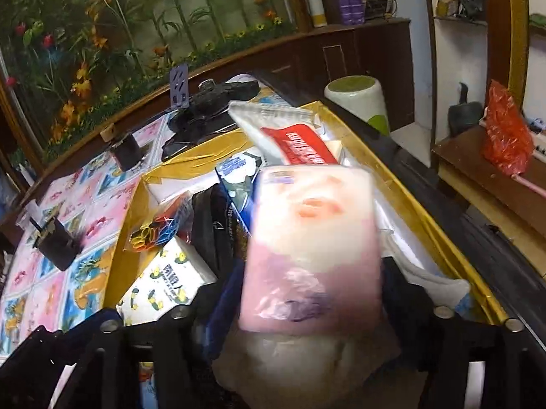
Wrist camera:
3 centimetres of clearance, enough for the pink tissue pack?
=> nope
